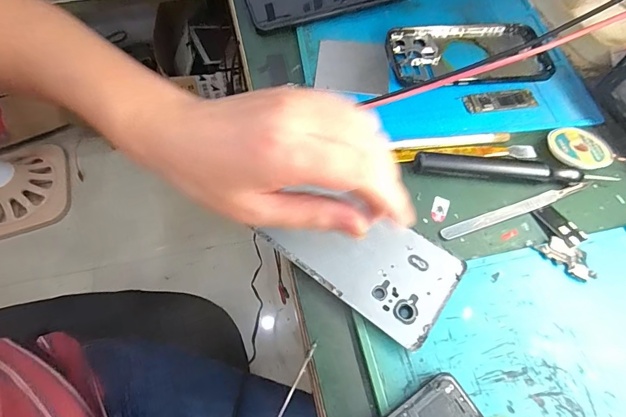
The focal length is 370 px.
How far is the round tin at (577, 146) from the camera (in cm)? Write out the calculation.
Edges: (546, 138), (614, 160)
Physical size across the view: about 5.6 cm
Size in the image = sqrt((614 - 546)^2 + (160 - 138)^2) = 71 px
Distance = focal length * physical size / size in the image = 370 * 5.6 / 71 = 29.2 cm
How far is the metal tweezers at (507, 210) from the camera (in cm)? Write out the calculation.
Edges: (441, 237), (588, 184)
Physical size across the view: about 11.5 cm
Size in the image = sqrt((588 - 441)^2 + (237 - 184)^2) = 156 px
Distance = focal length * physical size / size in the image = 370 * 11.5 / 156 = 27.3 cm
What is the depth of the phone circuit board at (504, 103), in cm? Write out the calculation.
Edges: (463, 106), (534, 97)
Physical size across the view: about 6.2 cm
Size in the image = sqrt((534 - 463)^2 + (106 - 97)^2) = 72 px
Distance = focal length * physical size / size in the image = 370 * 6.2 / 72 = 31.9 cm
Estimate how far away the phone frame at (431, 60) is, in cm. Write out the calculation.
Edges: (388, 61), (548, 52)
Physical size across the view: about 15.0 cm
Size in the image = sqrt((548 - 388)^2 + (61 - 52)^2) = 160 px
Distance = focal length * physical size / size in the image = 370 * 15.0 / 160 = 34.7 cm
